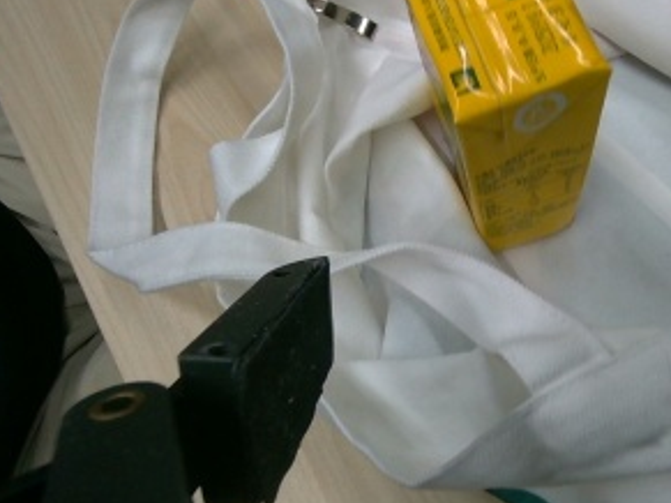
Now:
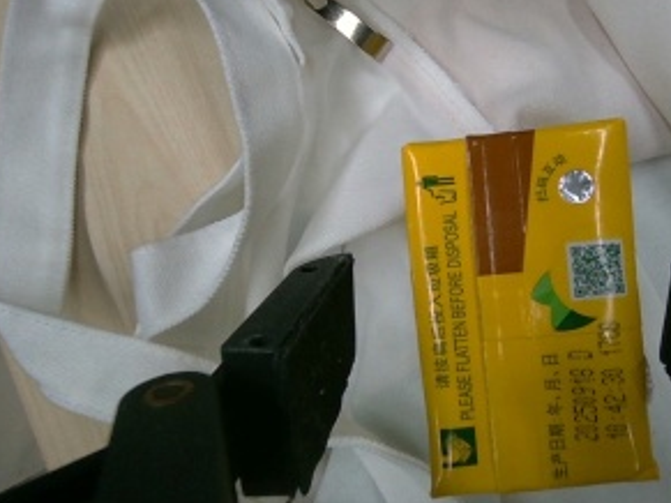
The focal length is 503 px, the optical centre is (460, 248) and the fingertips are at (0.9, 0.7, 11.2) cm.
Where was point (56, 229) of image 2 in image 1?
[140, 214]
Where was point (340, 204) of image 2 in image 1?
[362, 109]
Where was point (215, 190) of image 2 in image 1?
[265, 111]
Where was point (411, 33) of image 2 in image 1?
[391, 19]
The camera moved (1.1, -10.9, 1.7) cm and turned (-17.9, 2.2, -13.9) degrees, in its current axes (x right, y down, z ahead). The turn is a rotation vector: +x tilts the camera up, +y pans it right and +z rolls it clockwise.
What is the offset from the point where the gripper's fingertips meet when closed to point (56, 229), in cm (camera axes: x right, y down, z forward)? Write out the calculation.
Same point in image 1: (140, 214)
Lens distortion: small
Without the rotation = (140, 214) rotated by (17.9, -2.2, 13.9) degrees = (118, -47)
Parallax in y = -47 − 229 = -276 px
Pixels from centre = -47 − 248 = -295 px
Depth = (focal length × move down − pixels from centre × move ahead) / parallax = (503 × (-10.9) − (-295) × 1.7) / (-276) = (-5482.7 − (-501.5)) / (-276) = -4981.2 / (-276) = 18.0 cm
Right of the camera = (x − centre x) × depth / focal length = (56 − 460) × 18.0 / 503 = -14.5 cm
Down from the camera = (y − centre y) × depth / focal length = (229 − 248) × 18.0 / 503 = -0.7 cm
Offset = (right, down, depth) − fingertips = (-14.5, -0.7, 18.0) − (0.9, 0.7, 11.2) = (-15.4, -1.4, 6.8) cm
Would the fingertips close on that exact spot? no
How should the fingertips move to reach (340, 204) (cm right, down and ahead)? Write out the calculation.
Same point in image 1: (362, 109)
Lens distortion: small
Without the rotation = (362, 109) rotated by (17.9, -2.2, 13.9) degrees = (388, -111)
Parallax in y = -111 − 204 = -315 px
Pixels from centre = -111 − 248 = -359 px
Depth = (focal length × move down − pixels from centre × move ahead) / parallax = (503 × (-10.9) − (-359) × 1.7) / (-315) = (-5482.7 − (-610.3)) / (-315) = -4872.4 / (-315) = 15.5 cm
Right of the camera = (x − centre x) × depth / focal length = (340 − 460) × 15.5 / 503 = -3.7 cm
Down from the camera = (y − centre y) × depth / focal length = (204 − 248) × 15.5 / 503 = -1.4 cm
Offset = (right, down, depth) − fingertips = (-3.7, -1.4, 15.5) − (0.9, 0.7, 11.2) = (-4.6, -2.1, 4.3) cm
Would the fingertips close on that exact spot? no
